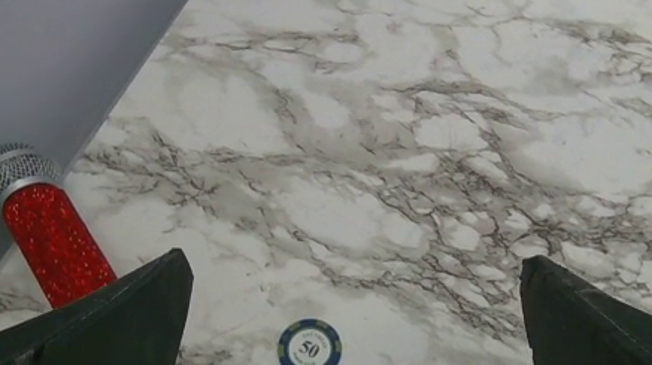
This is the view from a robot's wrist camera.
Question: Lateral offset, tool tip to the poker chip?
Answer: left 3.7cm

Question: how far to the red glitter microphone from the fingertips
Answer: 31.8cm

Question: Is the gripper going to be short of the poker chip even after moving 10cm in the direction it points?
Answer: no

